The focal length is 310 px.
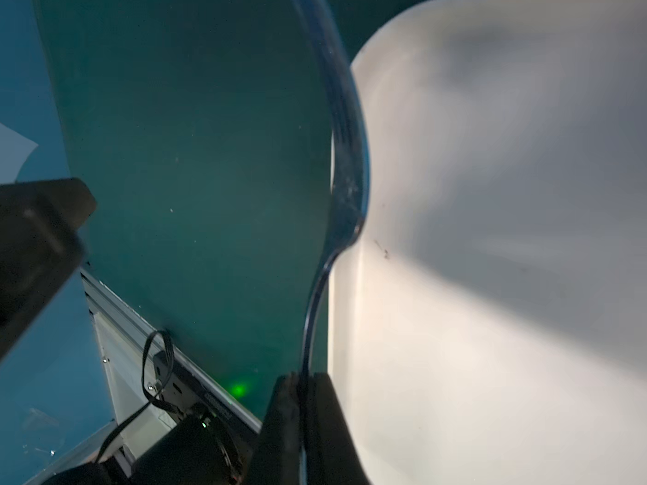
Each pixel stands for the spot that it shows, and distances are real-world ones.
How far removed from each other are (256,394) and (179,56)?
0.693ft

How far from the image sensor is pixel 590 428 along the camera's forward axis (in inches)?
4.47

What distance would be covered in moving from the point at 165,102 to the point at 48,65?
20.8 cm

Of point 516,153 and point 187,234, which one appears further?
point 187,234

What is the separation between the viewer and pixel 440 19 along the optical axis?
0.10m

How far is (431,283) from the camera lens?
126 millimetres

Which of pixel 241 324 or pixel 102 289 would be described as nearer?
pixel 241 324

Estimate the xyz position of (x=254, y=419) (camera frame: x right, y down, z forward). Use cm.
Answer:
(-5.2, 12.1, 22.9)

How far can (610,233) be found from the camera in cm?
9.6

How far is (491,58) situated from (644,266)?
6.8 cm

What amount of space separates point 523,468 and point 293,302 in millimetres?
113

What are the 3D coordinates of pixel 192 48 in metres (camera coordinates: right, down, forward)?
(-0.075, -0.103, 0.165)

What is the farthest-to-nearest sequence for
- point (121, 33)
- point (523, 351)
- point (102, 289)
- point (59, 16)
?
point (102, 289) > point (59, 16) > point (121, 33) > point (523, 351)

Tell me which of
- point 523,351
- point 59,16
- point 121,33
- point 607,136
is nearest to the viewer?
point 607,136

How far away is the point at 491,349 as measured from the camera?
0.12 m

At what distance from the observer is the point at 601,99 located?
87 millimetres

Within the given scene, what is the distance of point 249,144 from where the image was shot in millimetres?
162

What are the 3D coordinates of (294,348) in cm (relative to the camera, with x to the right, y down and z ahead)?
(-1.8, 5.8, 18.5)

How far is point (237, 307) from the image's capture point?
0.21 meters

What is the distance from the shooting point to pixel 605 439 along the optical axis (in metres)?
0.11

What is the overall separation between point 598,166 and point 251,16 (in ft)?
0.47

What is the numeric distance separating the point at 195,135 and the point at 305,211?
0.297 ft

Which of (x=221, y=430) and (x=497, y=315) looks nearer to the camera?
(x=497, y=315)
